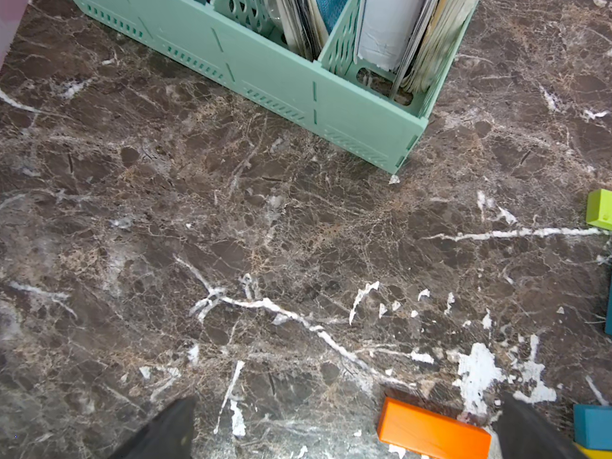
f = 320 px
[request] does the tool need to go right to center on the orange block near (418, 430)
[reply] Yes
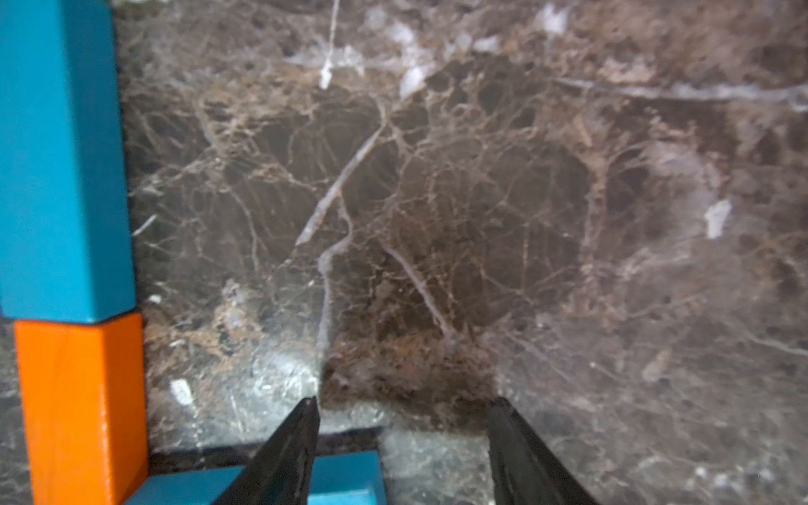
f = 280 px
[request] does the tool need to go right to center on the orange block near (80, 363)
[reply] No
